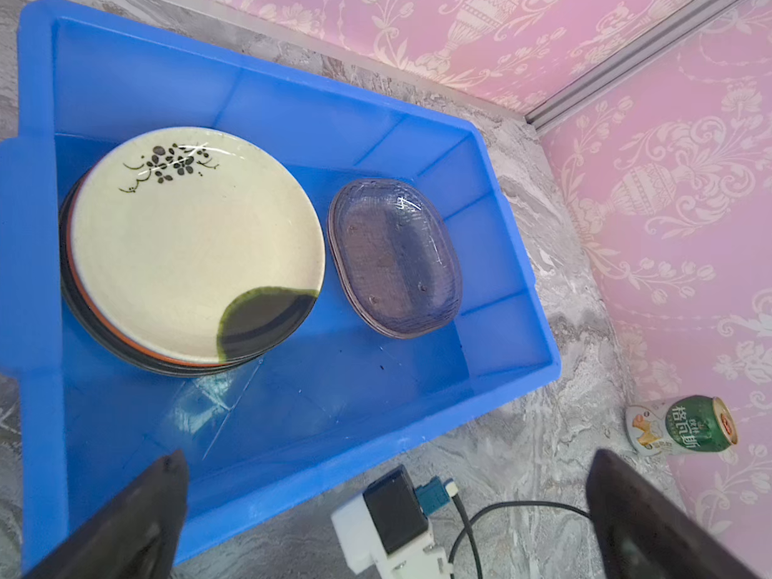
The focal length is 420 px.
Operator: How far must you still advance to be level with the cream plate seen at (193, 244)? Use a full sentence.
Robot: The remaining forward travel before the fingers are even with the cream plate is 18.2 cm.
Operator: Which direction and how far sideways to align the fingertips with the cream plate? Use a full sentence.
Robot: The left/right displacement of the cream plate relative to the tool tip is 12.3 cm left.
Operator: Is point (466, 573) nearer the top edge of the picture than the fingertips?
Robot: No.
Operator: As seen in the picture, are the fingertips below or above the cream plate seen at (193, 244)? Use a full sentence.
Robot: In the picture, the fingertips are below the cream plate seen at (193, 244).
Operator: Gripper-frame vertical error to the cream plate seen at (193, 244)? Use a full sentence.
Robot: The up/down offset of the cream plate seen at (193, 244) from the tool axis, in the gripper frame, is 4.1 cm down.
